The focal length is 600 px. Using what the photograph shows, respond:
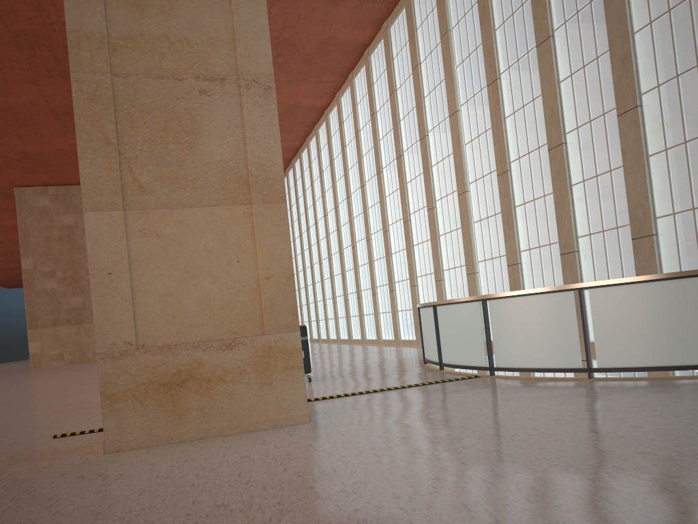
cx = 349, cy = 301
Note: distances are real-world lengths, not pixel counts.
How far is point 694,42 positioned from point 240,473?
14788 mm

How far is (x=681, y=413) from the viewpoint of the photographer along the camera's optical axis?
24.0 ft

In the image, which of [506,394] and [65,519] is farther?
[506,394]

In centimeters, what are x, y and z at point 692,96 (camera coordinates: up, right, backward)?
(501, 840, -1474)

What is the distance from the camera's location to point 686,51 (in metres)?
14.8

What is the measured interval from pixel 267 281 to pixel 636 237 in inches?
466

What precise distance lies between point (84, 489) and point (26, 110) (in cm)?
4024

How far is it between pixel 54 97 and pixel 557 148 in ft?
106

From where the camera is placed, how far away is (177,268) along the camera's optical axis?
9.16 metres

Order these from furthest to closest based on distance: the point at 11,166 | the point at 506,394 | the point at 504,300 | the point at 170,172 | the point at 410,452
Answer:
the point at 11,166 > the point at 504,300 > the point at 506,394 > the point at 170,172 > the point at 410,452

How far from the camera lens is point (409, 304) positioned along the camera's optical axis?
3339 cm

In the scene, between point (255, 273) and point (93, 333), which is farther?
point (93, 333)

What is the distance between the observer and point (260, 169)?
31.4 feet

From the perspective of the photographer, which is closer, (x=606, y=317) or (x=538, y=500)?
(x=538, y=500)

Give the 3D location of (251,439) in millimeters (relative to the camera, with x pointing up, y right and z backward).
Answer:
(-1969, -1392, -8647)

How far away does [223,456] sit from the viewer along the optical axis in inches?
302

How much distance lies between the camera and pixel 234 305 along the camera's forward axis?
30.7 ft

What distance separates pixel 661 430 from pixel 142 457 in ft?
21.1

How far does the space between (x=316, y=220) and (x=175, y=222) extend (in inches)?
1668

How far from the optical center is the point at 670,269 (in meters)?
15.9

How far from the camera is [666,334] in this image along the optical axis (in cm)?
1017

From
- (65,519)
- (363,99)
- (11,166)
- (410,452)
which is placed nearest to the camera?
(65,519)

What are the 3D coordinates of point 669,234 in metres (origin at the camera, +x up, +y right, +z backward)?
(1.76, 8.40, -15.82)
